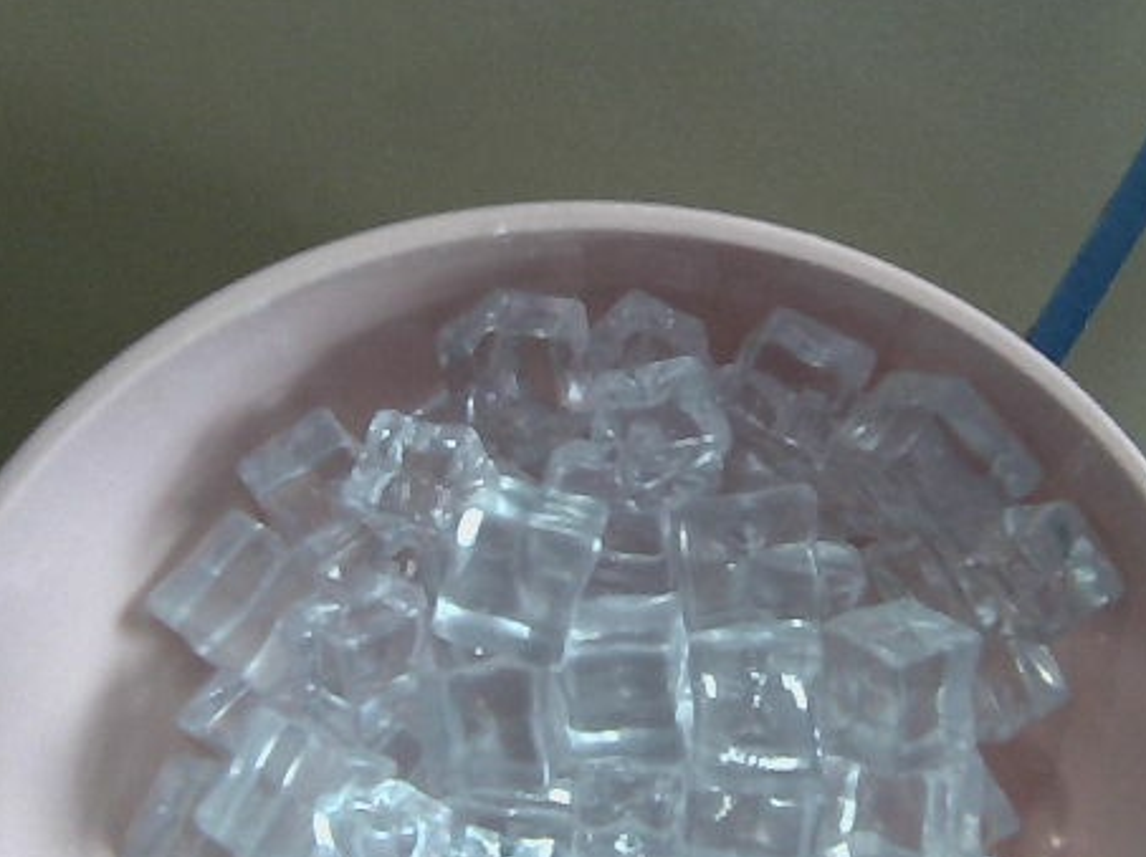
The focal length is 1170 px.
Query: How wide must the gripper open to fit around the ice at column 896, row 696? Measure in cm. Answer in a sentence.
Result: The ice at column 896, row 696 has a width of 2.6 centimetres.
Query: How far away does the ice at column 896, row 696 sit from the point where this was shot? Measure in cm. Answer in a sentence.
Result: In this image, the depth of the ice at column 896, row 696 is roughly 20.4 centimetres.
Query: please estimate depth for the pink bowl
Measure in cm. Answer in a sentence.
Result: The estimated depth of the pink bowl from the camera is 18.7 centimetres.
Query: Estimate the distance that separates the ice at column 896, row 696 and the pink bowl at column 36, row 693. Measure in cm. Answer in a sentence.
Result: As the crow flies, the ice at column 896, row 696 to the pink bowl at column 36, row 693 is 14.2 centimetres.
